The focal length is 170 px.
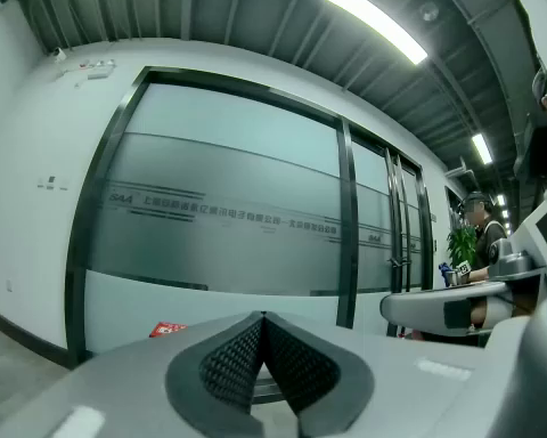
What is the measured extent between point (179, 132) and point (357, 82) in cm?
261.0

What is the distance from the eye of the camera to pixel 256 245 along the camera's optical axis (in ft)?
3.851

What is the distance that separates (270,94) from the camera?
4.824 feet

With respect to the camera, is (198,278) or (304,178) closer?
(198,278)

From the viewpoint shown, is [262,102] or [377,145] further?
[377,145]

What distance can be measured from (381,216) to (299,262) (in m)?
1.191

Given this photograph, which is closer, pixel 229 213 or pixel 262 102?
pixel 229 213

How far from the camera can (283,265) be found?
47.89 inches

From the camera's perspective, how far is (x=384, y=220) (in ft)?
5.873

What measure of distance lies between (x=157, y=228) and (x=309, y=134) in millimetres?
1545

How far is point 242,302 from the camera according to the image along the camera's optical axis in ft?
3.440

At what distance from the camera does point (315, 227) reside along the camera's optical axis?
138.6cm

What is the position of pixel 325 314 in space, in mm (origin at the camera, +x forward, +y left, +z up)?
(1265, -432, -770)

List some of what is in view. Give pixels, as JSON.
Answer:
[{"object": "box", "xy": [168, 329]}]

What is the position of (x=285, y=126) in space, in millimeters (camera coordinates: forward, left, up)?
(1504, -119, 865)

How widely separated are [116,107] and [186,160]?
72.9 cm

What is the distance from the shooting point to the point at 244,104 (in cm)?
139.5

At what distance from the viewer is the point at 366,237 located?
1.611 meters
